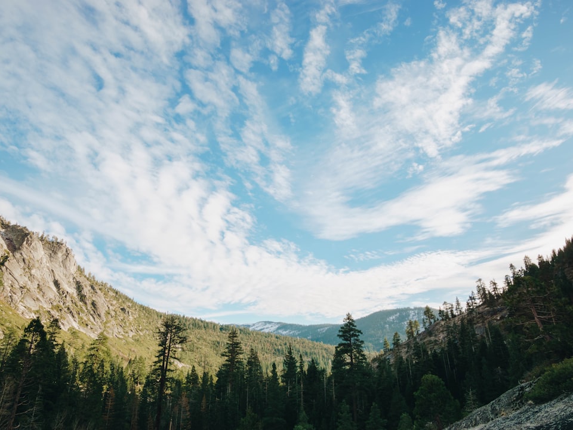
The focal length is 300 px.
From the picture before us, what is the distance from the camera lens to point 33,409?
3952 centimetres

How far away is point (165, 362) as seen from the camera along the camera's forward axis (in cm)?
2955

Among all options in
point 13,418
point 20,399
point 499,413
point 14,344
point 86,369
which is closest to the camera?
point 499,413

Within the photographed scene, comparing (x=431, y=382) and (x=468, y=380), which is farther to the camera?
(x=468, y=380)

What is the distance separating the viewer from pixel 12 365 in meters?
48.4

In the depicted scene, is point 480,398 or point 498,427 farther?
point 480,398

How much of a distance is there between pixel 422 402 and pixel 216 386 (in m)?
54.9

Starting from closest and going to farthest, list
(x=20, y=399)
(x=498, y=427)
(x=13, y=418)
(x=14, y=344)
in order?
(x=498, y=427)
(x=13, y=418)
(x=20, y=399)
(x=14, y=344)

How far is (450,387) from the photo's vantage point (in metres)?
76.8

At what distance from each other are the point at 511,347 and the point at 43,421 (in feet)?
275

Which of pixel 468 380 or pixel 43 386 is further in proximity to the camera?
pixel 468 380

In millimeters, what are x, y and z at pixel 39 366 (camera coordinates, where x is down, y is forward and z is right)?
(26371, 52280, -42894)

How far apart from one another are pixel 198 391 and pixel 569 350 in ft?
252

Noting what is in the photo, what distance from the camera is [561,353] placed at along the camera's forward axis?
94.5 feet

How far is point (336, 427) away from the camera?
2104 inches

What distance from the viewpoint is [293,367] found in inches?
2981

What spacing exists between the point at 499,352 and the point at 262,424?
5871cm

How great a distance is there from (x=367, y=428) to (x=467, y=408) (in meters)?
15.0

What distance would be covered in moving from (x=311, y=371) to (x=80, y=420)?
48.0 metres

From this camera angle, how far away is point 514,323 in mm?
35852

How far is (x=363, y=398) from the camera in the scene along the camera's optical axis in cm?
6528

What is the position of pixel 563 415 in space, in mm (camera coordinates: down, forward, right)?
(10090, 15346, 13929)

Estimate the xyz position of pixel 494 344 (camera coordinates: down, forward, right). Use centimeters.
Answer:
(3133, 7393, 5044)
